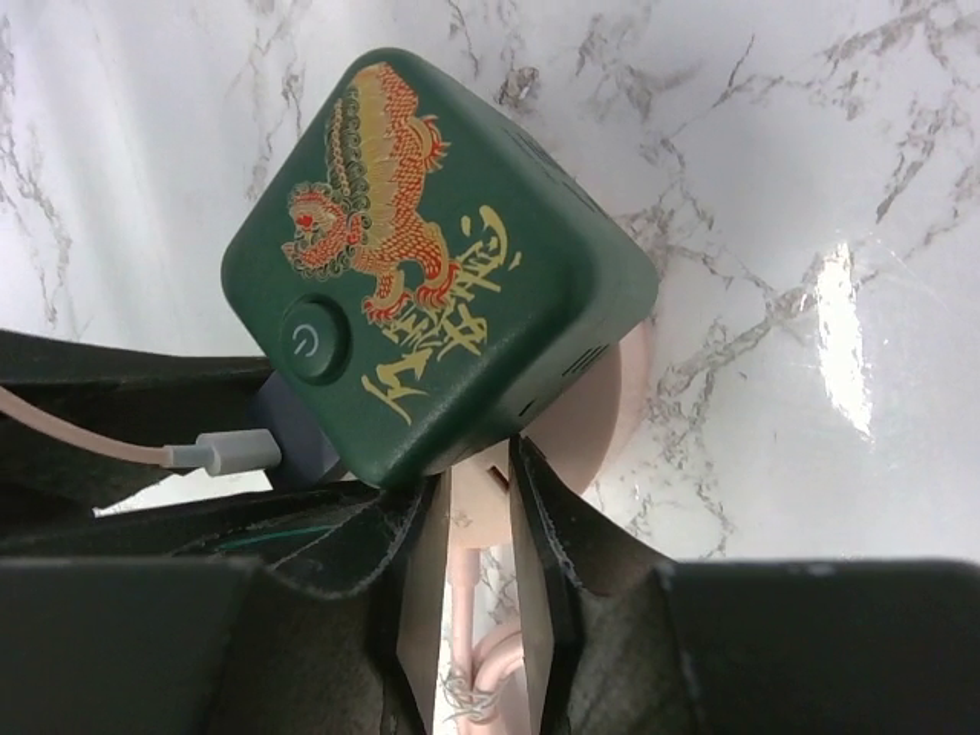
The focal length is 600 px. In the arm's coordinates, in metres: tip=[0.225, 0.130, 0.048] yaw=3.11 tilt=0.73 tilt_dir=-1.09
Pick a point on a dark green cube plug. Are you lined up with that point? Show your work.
Dark green cube plug: at (423, 274)
Going straight down, the gripper lands at: (536, 405)
Offset right in the picture ≈ 0.012 m, ignoring height (the point only appears left of the landing spot because of the viewpoint)
Offset up in the picture ≈ 0.048 m
Picture right, in the arm's axes = (cos(yaw), sin(yaw)) = (cos(3.11), sin(3.11)) = (-1.000, 0.032)
Picture up, in the arm's axes = (-sin(yaw), cos(yaw)) = (-0.032, -1.000)
Move = offset right * picture right + offset up * picture up = 0.012 * (-1.000, 0.032) + 0.048 * (-0.032, -1.000) = (-0.014, -0.048) m
Goal = tip + move = (0.225, 0.130) + (-0.014, -0.048) = (0.211, 0.082) m
Length of the move = sqrt((-0.014)^2 + (-0.048)^2) = 0.050 m
Lined up (within 0.02 m)? 0.050 >= 0.02, so no
